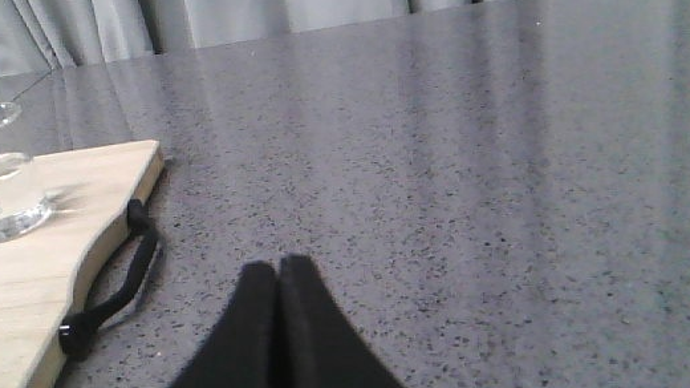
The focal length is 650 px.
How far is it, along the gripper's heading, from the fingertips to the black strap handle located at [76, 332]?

11.5 cm.

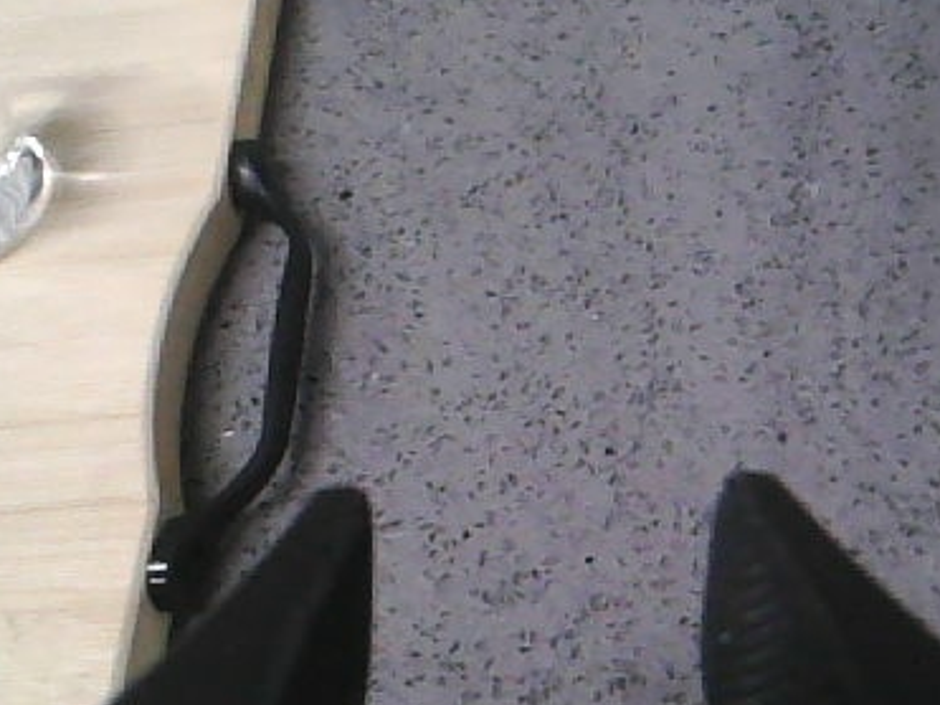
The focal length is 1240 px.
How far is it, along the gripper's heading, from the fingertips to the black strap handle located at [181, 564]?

10.0 cm.

